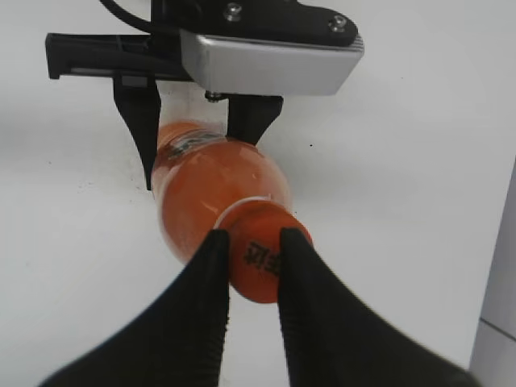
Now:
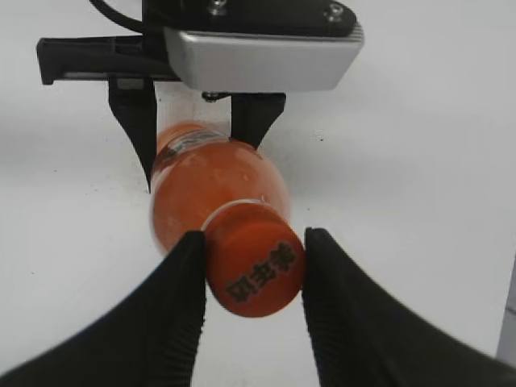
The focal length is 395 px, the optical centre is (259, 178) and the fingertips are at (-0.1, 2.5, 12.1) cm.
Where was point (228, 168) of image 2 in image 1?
[235, 167]
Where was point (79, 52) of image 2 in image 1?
[86, 49]
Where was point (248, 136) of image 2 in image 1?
[246, 136]
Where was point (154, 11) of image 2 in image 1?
[173, 15]
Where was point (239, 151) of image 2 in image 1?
[243, 150]
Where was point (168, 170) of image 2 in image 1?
[176, 168]
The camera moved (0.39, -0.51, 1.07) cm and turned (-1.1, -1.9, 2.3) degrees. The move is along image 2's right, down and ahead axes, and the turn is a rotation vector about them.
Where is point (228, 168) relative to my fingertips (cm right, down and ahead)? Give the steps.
Match in image 1: (235, 167)
Lens distortion: small, but there's too little parallax to triangulate reliably
Estimated depth ≈ 15.1 cm
Right of the camera = (x - centre x) · depth / focal length = (228 - 259) · 15.1 / 395 = -1.2 cm
Down from the camera = (y - centre y) · depth / focal length = (168 - 178) · 15.1 / 395 = -0.4 cm
Offset = (right, down, depth) - fingertips = (-1.2, -0.4, 15.1) - (-0.1, 2.5, 12.1) = (-1.1, -2.9, 3.0) cm
Would the fingertips close on that exact spot? no
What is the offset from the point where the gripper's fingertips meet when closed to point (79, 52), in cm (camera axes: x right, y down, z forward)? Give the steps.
Match in image 1: (86, 49)
Lens distortion: small
Corrected for the turn = (86, 49) rotated by (1.1, 1.9, -2.3) degrees = (95, 49)
Disparity in x = 95 - 79 = 16 px
Pixels from centre = 95 - 259 = -164 px
Depth = (focal length · move right - pixels from centre · move ahead) / disparity = (395 · 0.39 - (-164) · 1.07) / 16 = (154.05 - (-175.48)) / 16 = 329.53 / 16 = 20.6 cm
Right of the camera = (x - centre x) · depth / focal length = (79 - 259) · 20.6 / 395 = -9.4 cm
Down from the camera = (y - centre y) · depth / focal length = (52 - 178) · 20.6 / 395 = -6.6 cm
Offset = (right, down, depth) - fingertips = (-9.4, -6.6, 20.6) - (-0.1, 2.5, 12.1) = (-9.3, -9.1, 8.5) cm
Would the fingertips close on that exact spot? no
